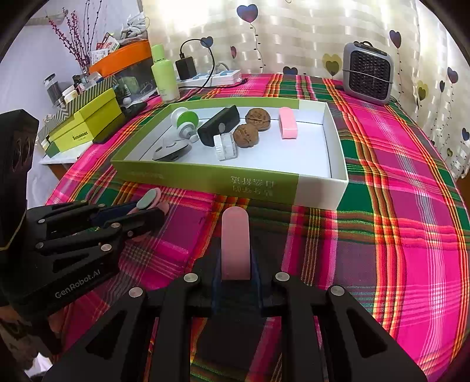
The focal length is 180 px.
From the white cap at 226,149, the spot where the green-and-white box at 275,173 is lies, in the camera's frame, 3.6cm to the right, 3.1cm down and 5.3cm back.
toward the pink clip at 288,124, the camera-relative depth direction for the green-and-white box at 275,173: farther
